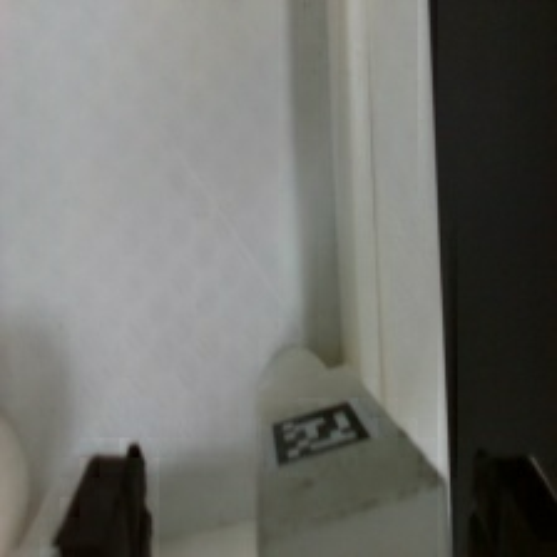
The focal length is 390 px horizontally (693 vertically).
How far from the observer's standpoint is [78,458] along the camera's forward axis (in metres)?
0.143

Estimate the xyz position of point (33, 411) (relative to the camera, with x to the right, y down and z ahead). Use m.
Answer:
(-0.089, 0.028, 0.141)

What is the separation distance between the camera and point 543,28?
0.158m

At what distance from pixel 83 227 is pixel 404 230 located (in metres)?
0.112

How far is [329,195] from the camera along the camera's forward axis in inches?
5.89

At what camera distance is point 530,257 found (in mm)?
161

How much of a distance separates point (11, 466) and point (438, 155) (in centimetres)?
17.1

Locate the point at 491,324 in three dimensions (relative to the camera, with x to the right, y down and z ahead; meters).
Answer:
(0.085, 0.012, 0.160)

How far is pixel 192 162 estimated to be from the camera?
0.145 meters

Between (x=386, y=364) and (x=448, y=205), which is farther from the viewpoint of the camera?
(x=448, y=205)

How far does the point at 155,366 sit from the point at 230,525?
4.4 cm

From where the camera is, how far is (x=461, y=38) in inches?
6.09

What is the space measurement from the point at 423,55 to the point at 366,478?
0.282 feet

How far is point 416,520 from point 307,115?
0.100 metres

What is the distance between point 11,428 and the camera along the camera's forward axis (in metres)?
0.140

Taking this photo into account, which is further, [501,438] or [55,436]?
[501,438]

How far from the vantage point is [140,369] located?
14.5cm

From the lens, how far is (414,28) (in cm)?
12.5

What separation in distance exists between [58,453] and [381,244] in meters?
0.121

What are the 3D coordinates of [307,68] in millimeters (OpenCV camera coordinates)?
(9, -43, 147)

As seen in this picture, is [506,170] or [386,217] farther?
[506,170]
